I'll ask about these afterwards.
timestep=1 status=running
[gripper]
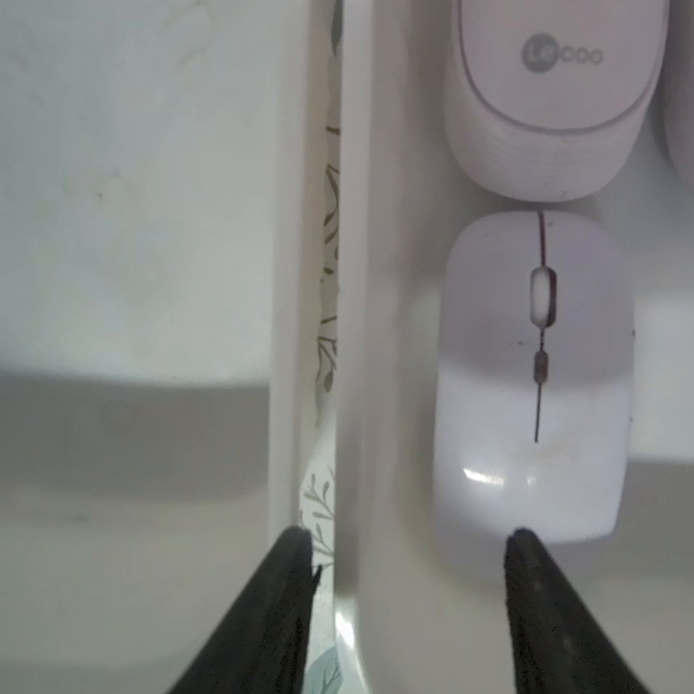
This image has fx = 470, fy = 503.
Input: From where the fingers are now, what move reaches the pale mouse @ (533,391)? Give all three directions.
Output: 3.2 cm to the right, 1.1 cm up, 3.8 cm forward.
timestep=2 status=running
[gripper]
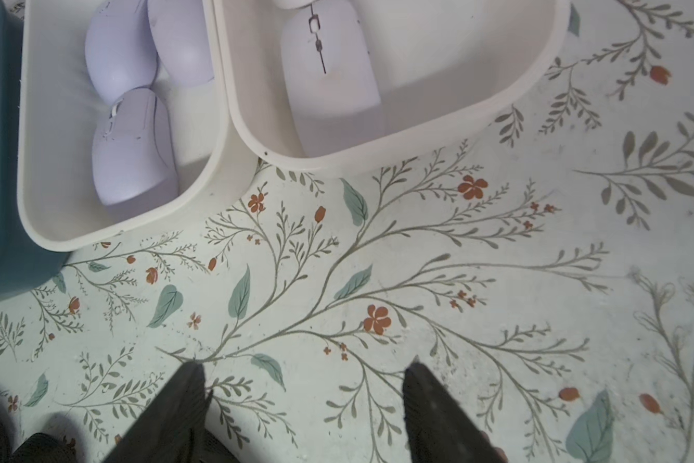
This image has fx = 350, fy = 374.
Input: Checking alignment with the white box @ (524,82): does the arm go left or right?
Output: Right.
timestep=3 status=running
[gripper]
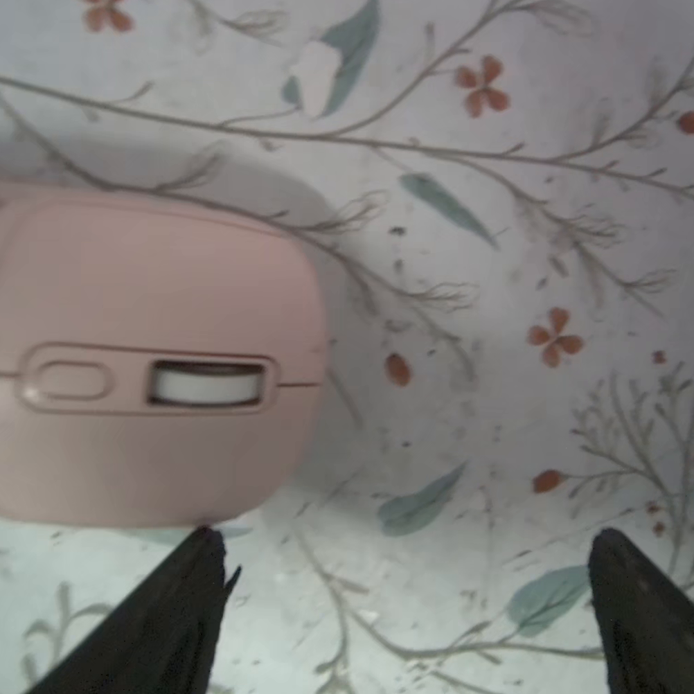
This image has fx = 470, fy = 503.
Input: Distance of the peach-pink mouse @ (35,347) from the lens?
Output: ~7.8 cm.
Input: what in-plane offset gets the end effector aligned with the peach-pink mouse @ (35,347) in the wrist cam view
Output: 6.3 cm to the left, 4.5 cm up.
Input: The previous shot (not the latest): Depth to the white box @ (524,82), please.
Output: ~14.5 cm.
